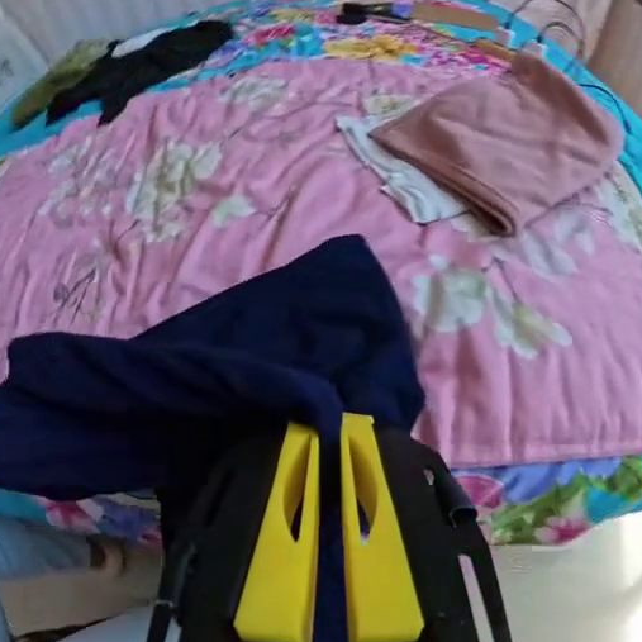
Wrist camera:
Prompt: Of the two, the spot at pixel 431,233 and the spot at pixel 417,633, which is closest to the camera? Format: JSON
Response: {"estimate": "spot at pixel 417,633"}

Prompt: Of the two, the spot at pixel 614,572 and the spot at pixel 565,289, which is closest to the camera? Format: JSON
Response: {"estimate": "spot at pixel 565,289"}

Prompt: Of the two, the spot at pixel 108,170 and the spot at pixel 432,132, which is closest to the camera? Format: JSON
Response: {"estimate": "spot at pixel 432,132"}

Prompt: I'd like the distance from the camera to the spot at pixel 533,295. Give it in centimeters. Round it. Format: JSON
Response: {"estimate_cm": 30}

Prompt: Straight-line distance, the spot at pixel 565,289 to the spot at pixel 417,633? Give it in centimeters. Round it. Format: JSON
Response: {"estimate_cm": 36}

